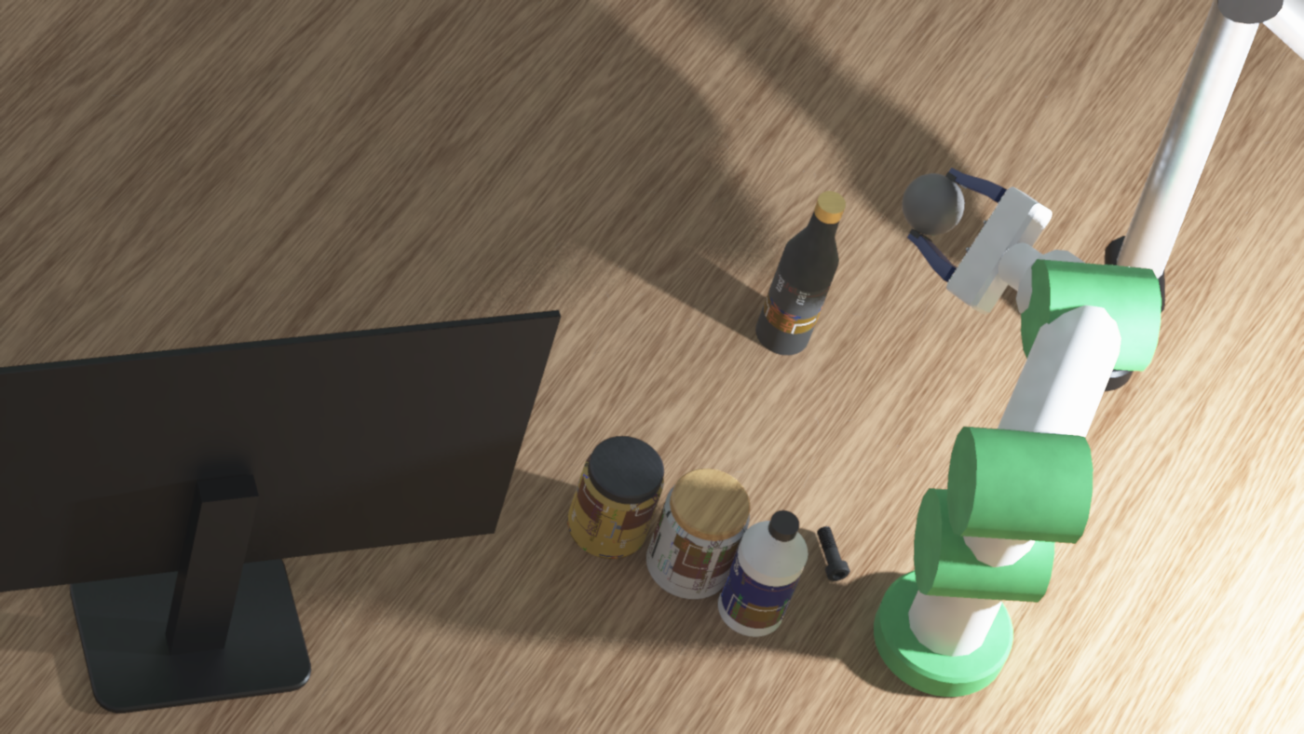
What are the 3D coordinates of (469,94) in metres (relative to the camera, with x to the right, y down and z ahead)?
(-0.202, -0.302, 4.796)

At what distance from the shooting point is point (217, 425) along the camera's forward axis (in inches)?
158.00

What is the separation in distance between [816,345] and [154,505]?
89.1cm

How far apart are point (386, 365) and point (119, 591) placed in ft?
1.55

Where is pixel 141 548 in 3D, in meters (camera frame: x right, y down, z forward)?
(-0.491, 0.174, 4.152)

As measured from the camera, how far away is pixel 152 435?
3998mm

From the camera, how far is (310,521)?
13.760ft

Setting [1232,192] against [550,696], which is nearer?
[550,696]

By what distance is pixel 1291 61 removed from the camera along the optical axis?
5.08 metres

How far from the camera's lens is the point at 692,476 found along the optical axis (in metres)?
4.40

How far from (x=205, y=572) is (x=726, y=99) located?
1.00 m

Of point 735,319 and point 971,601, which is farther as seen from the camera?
point 735,319

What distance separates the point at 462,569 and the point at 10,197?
642mm

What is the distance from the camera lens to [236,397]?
13.069 ft

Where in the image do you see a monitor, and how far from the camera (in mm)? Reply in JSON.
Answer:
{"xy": [249, 485], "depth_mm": 4087}

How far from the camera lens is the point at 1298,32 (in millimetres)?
4263

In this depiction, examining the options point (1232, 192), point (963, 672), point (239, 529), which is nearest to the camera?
point (239, 529)

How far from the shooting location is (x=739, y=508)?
4.38 m
